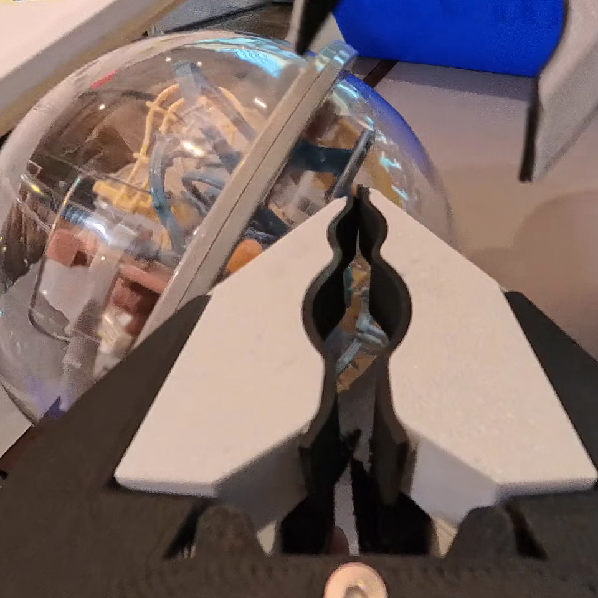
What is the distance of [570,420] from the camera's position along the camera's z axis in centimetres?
6.9

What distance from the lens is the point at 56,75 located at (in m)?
0.302

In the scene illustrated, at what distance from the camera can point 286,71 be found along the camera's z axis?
6.63 inches

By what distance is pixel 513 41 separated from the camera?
359 mm

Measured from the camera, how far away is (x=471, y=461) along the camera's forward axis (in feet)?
0.215

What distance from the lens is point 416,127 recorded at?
0.400 meters

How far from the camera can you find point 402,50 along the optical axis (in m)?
0.447

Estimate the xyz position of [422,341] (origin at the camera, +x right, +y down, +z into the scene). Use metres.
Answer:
(0.022, 0.007, 0.084)

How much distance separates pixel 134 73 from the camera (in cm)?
17.7

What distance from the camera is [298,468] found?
73 millimetres
